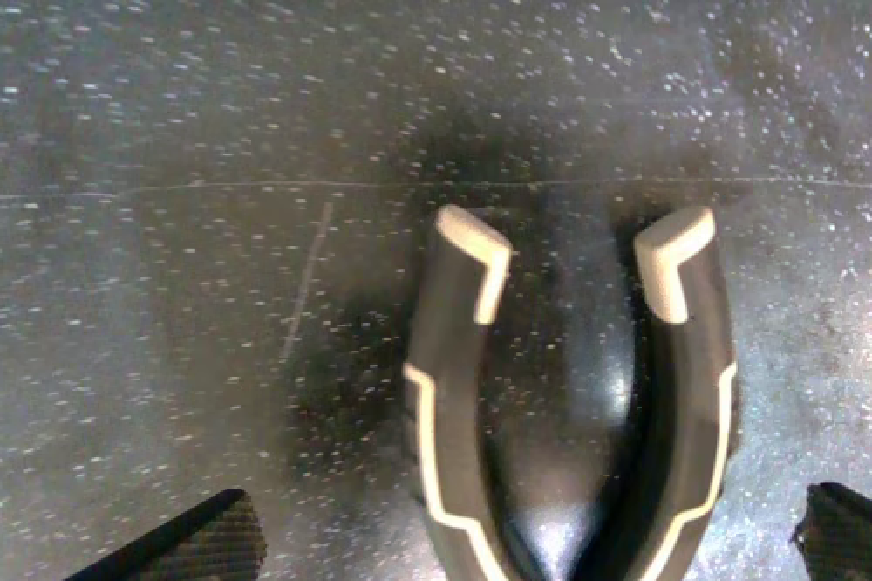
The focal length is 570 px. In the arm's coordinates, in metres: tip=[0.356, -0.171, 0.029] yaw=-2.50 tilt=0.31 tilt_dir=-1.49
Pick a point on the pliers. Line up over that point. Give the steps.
Pliers: at (637, 557)
Where the gripper would land: (511, 480)
Gap right in the picture ≈ 0.021 m
Gap up in the picture ≈ -0.008 m
Picture right, in the arm's axes = (cos(yaw), sin(yaw)) = (cos(-2.50), sin(-2.50)) = (-0.801, -0.598)
Picture up, in the arm's axes = (-sin(yaw), cos(yaw)) = (0.598, -0.801)
Move = gap right × picture right + gap up × picture up = 0.021 × (-0.801, -0.598) + (-0.008) × (0.598, -0.801) = (-0.022, -0.006) m
Target = tip + move = (0.356, -0.171) + (-0.022, -0.006) = (0.334, -0.177) m
Length of the move = √((-0.022)² + (-0.006)²) = 0.023 m
Lined up to begin with (within 0.02 m)? 0.023 ≥ 0.02, so no
